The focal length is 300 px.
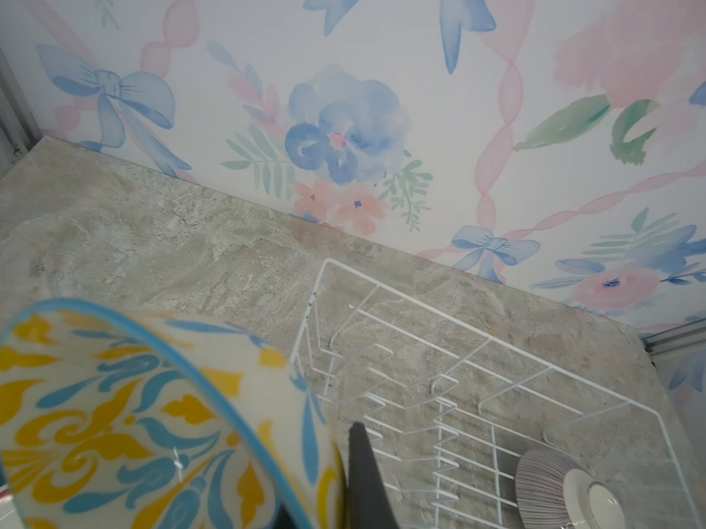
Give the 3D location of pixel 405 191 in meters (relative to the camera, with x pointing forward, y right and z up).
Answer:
(0.433, 0.073, 0.096)

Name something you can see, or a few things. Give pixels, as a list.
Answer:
- yellow-blue patterned bowl (135, 421)

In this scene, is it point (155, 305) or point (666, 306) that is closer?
point (155, 305)

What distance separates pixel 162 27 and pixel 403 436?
1.617 feet

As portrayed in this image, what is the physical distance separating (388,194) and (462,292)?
21.8 cm

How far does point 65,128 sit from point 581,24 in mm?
594

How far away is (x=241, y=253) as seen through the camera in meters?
0.394

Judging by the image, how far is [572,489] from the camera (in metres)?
0.333

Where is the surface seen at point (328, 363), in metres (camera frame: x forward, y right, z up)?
(0.368, -0.032, -0.116)

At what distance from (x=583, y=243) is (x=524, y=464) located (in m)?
0.330

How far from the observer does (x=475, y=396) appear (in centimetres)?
43.2

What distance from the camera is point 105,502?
3.74 inches

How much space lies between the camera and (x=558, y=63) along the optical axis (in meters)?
0.312

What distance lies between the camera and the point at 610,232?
482mm

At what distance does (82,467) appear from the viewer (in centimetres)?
9.4

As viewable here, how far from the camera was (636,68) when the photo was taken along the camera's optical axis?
1.033ft

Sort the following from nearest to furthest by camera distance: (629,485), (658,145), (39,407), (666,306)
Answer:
(39,407) < (658,145) < (629,485) < (666,306)

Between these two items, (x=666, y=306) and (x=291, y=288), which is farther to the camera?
(x=666, y=306)
